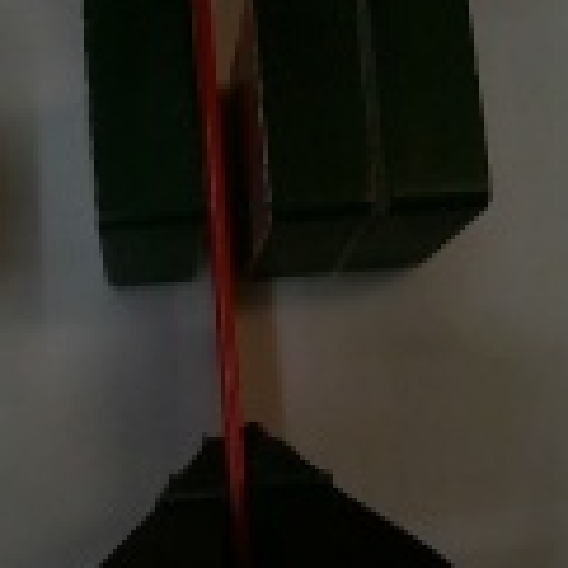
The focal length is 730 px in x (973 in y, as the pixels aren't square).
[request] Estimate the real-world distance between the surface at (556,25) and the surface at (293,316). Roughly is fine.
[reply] 8 cm
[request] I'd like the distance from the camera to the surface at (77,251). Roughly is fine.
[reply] 14 cm
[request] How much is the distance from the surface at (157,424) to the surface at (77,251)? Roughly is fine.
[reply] 3 cm
